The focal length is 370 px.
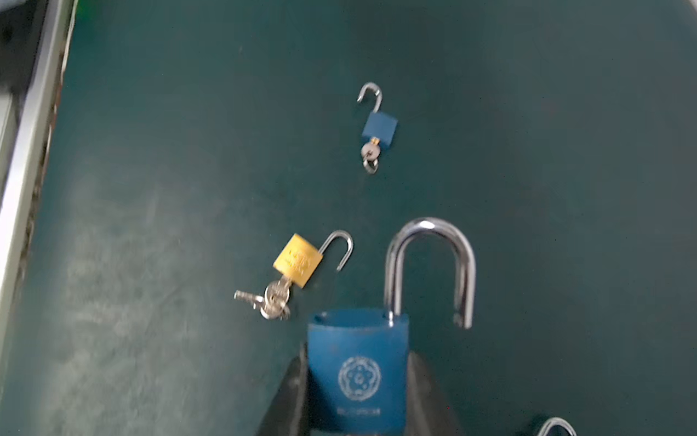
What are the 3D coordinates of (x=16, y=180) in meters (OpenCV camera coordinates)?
(-0.219, -0.025, 0.250)

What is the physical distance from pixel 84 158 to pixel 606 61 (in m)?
0.497

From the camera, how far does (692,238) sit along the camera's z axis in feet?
1.068

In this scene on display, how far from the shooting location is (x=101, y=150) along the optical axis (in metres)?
0.264

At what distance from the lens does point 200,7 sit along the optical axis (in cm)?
31.5

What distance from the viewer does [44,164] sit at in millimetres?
257

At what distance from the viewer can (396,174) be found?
0.296 meters

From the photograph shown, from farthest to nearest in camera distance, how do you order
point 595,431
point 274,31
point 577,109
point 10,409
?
point 577,109, point 274,31, point 595,431, point 10,409

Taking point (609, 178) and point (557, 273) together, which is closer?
point (557, 273)

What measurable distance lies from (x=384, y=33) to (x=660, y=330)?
0.326 metres

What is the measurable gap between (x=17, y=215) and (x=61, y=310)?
68mm

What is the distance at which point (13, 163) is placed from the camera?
0.252 m

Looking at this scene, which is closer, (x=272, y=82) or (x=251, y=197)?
(x=251, y=197)

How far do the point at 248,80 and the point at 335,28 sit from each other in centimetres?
9.9

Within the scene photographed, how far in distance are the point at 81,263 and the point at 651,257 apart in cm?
43.0

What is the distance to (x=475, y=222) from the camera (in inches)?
11.60

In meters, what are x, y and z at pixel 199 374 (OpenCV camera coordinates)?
(-0.088, 0.085, 0.236)

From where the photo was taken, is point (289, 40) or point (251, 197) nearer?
point (251, 197)

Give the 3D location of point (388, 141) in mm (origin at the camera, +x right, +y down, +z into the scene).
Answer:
(34, -59, 293)

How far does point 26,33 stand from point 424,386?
1.178 ft

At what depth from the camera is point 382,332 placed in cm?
9.1

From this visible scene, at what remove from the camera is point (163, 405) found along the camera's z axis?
228 millimetres

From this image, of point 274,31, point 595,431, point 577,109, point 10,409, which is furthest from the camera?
point 577,109
